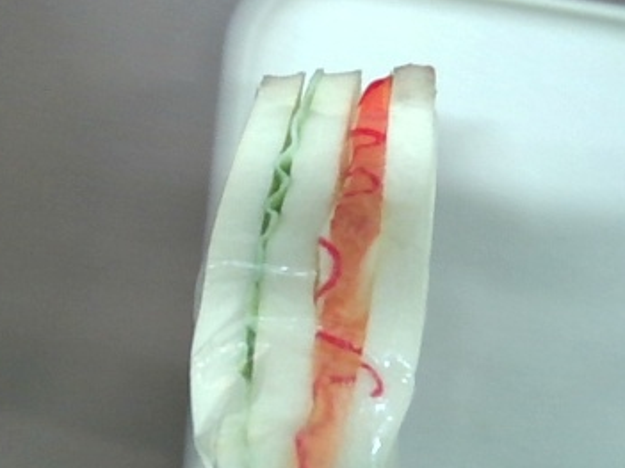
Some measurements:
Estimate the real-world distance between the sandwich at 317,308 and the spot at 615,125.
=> Around 16.9 cm
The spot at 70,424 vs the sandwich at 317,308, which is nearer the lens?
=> The sandwich at 317,308
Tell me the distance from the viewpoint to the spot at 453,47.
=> Around 25.0 cm
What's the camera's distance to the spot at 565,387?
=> Around 27.4 cm
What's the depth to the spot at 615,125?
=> Around 24.9 cm
